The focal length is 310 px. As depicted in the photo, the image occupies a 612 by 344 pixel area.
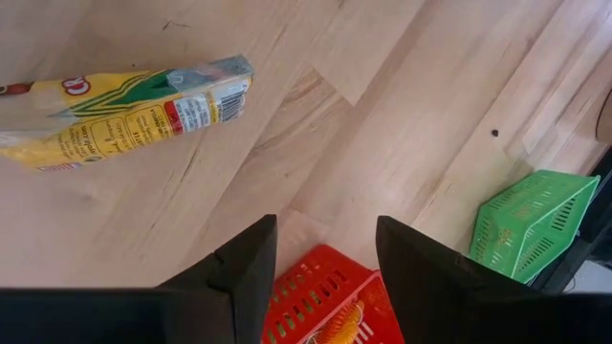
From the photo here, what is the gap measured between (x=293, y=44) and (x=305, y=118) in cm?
4.3

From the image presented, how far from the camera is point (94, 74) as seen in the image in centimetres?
12.7

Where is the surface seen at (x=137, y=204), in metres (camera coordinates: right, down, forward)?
(-0.085, 0.015, 0.156)

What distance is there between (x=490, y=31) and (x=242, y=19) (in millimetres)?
206

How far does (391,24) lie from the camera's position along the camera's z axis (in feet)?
0.634

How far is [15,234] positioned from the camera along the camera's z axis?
0.135m

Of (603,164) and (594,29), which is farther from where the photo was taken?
(603,164)

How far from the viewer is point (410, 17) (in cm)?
19.9

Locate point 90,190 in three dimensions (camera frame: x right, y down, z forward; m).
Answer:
(-0.100, 0.008, 0.143)

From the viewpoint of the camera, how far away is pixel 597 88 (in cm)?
39.9

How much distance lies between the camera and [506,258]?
1.092 feet

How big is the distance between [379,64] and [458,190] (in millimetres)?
184

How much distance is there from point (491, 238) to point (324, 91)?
0.282 meters

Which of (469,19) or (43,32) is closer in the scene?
(43,32)

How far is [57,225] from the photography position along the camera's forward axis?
0.465 feet

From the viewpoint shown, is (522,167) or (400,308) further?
(522,167)

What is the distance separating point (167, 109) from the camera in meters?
0.117
